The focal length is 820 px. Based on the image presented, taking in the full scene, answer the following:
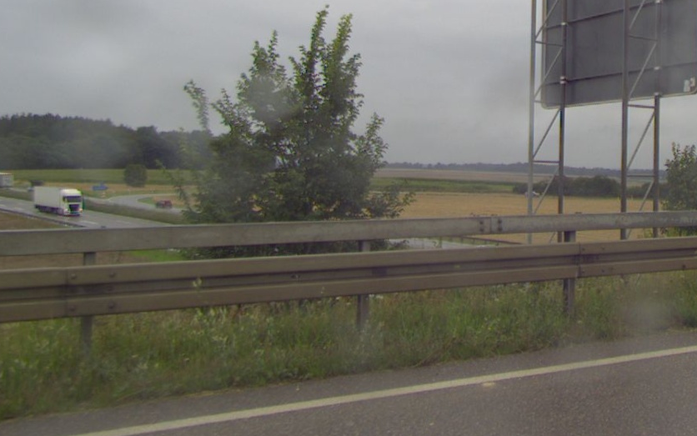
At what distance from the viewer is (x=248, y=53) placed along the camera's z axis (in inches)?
592

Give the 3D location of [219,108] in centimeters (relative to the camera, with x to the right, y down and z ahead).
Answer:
(-240, -202, 1619)

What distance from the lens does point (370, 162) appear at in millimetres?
14539

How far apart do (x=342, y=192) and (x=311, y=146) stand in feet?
3.24

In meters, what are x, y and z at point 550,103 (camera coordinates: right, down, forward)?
(2.66, -1.44, 10.53)

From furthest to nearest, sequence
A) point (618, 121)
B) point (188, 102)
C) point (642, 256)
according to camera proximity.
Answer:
point (188, 102), point (618, 121), point (642, 256)

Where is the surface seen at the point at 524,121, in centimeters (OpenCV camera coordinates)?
(226, -119, 1038)

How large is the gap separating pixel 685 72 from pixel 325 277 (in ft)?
16.0

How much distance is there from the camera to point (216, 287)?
5837 mm

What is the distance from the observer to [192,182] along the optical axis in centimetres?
1464

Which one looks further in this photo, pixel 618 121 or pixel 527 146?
pixel 527 146

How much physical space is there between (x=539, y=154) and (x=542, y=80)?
111cm

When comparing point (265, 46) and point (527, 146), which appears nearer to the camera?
point (527, 146)

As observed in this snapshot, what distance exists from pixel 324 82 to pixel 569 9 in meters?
5.67

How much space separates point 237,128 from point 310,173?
8.11ft

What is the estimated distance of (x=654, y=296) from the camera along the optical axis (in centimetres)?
741

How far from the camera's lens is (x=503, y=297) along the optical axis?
728cm

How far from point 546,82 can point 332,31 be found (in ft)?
17.5

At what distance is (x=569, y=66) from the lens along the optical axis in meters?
10.4

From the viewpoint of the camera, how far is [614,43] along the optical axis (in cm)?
861

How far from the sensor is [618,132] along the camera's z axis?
28.5 ft

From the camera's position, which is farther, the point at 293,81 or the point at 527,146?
the point at 293,81

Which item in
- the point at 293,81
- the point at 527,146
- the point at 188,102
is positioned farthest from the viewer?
the point at 293,81
